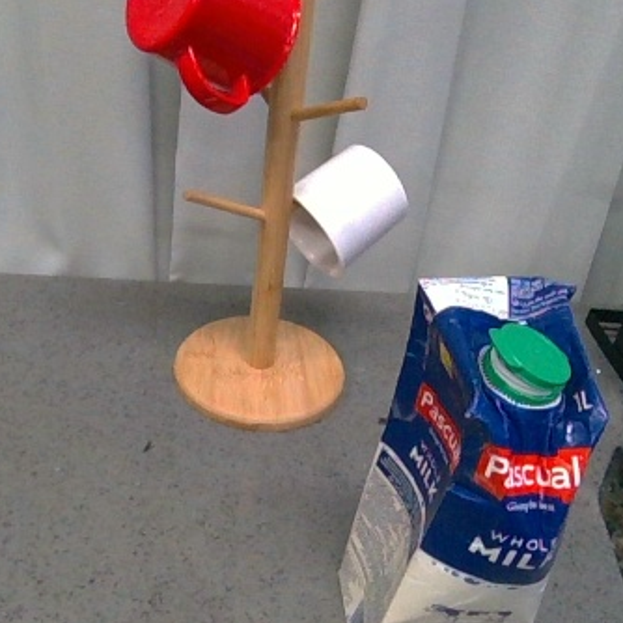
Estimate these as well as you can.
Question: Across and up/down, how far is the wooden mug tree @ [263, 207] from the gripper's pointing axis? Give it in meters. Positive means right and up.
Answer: (0.023, -0.109)

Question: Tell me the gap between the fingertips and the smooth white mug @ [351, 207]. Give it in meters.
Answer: 0.413

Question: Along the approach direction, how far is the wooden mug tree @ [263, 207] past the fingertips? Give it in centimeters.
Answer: 39.1

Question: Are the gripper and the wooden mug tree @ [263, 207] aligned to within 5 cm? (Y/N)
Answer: N.

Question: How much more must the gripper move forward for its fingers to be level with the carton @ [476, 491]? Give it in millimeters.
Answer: 135

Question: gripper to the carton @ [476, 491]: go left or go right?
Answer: right

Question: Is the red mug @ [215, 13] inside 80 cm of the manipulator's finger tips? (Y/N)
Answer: Y.

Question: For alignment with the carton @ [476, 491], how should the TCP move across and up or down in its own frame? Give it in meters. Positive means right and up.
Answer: (0.089, -0.126)

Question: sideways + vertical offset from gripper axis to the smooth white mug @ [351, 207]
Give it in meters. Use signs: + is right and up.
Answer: (0.081, -0.108)

